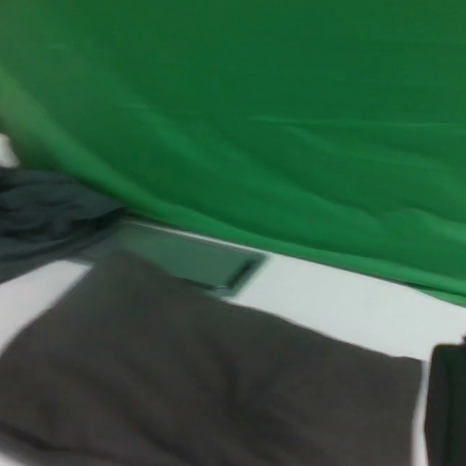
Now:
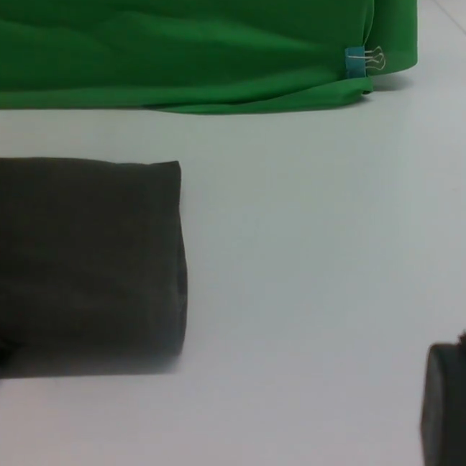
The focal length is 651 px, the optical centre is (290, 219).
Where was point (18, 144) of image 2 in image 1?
[301, 298]
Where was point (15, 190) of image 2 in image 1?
[300, 361]
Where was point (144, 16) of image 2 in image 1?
[426, 214]
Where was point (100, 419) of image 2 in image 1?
out of view
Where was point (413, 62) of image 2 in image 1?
out of view
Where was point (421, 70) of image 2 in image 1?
out of view
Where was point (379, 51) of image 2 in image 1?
out of view
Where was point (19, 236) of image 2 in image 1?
[298, 409]
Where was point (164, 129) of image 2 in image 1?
[419, 314]
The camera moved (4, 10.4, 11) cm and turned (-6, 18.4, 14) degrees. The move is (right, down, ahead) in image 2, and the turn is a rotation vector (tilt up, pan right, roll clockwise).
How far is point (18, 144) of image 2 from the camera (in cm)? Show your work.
Match in image 1: (301, 298)
Lens distortion: small
With the camera's turn undone = (301, 298) rotated by (6, -18.4, -14) degrees = (100, 253)
Parallax in y = 253 - 144 = 109 px
Pixels from centre = 253 - 219 = 34 px
Depth = (focal length * move down - pixels from centre * move ahead) / parallax = (651 * 10.4 - 34 * 11) / 109 = (6770.4 - 374) / 109 = 6396.4 / 109 = 58.7 cm
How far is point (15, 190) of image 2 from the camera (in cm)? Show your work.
Match in image 1: (300, 361)
Lens distortion: small
With the camera's turn undone = (300, 361) rotated by (6, -18.4, -14) degrees = (116, 314)
Parallax in y = 314 - 190 = 124 px
Pixels from centre = 314 - 219 = 95 px
Depth = (focal length * move down - pixels from centre * move ahead) / parallax = (651 * 10.4 - 95 * 11) / 124 = (6770.4 - 1045) / 124 = 5725.4 / 124 = 46.2 cm
